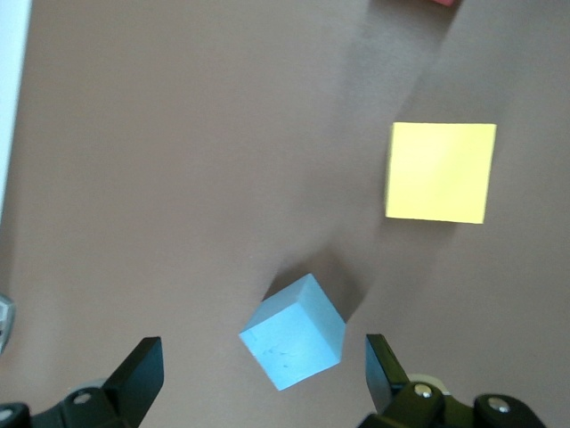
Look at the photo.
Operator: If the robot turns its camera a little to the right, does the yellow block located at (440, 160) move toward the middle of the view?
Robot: yes
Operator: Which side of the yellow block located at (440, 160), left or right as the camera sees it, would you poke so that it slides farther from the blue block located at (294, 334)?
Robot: left
